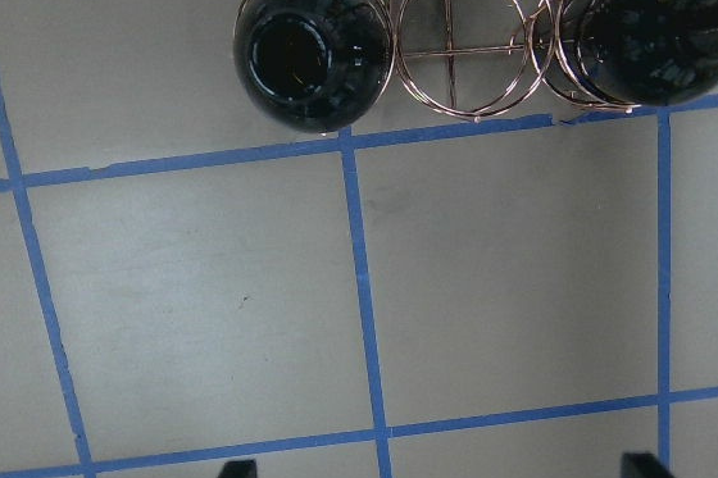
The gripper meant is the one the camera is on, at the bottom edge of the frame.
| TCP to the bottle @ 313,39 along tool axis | 0.031 meters |
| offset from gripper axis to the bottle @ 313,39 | 0.036 meters left and 0.121 meters up |
